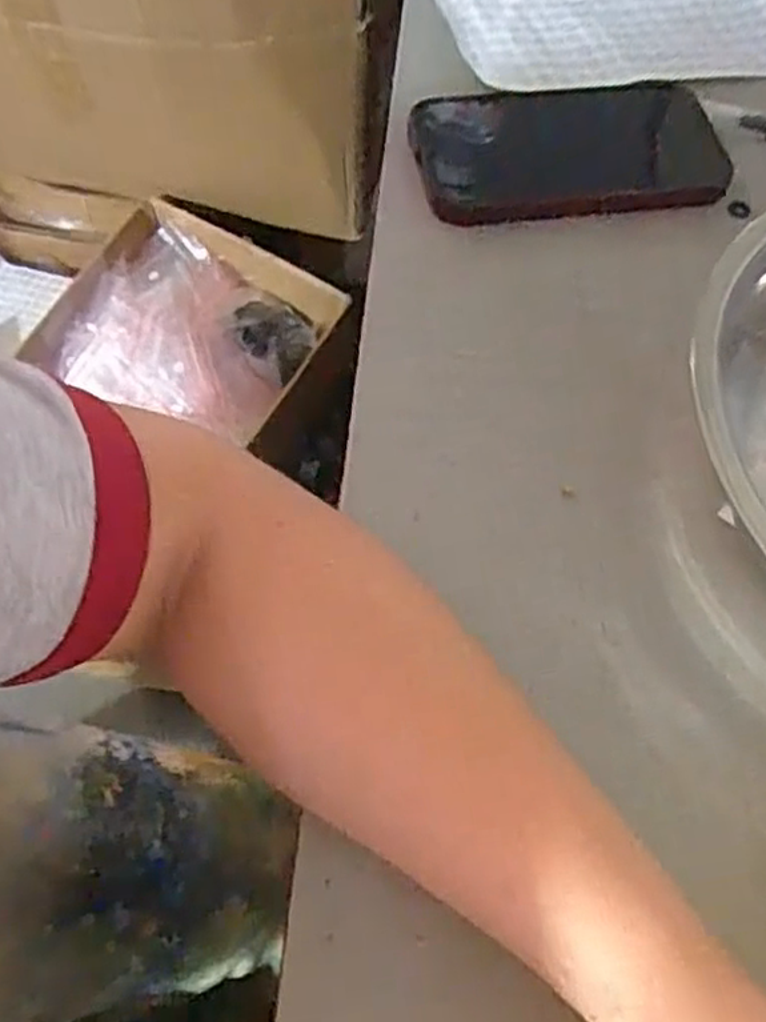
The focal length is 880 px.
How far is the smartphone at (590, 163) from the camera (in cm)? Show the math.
Opposite edges: (416, 165), (721, 141)
Real size parallel to the image plane ≈ 16.2 cm
Size in the image = √((721 - 416)² + (165 - 141)²) = 306 px
Distance = focal length · real size / size in the image = 880 · 16.2 / 306 = 46.6 cm
